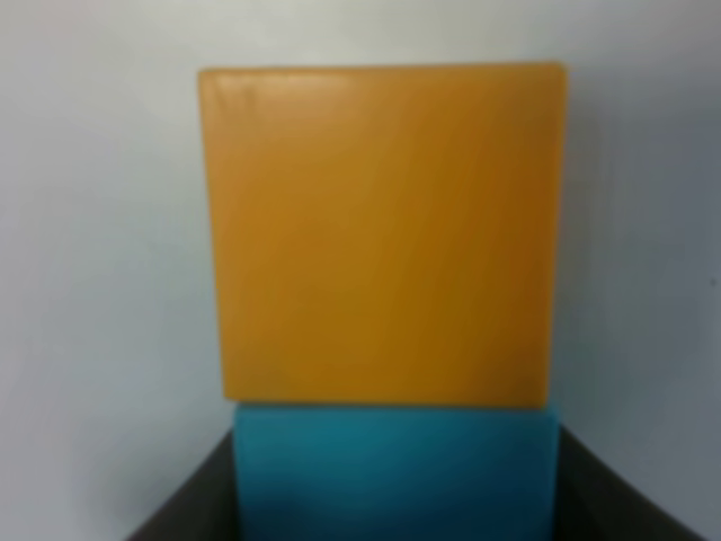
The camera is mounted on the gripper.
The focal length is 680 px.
depth from camera for the orange cube
Answer: ~8.3 cm
Determine the physical width of the orange cube.
Answer: ~4.2 cm
Estimate the camera's range to the cyan block.
Answer: ~9.3 cm
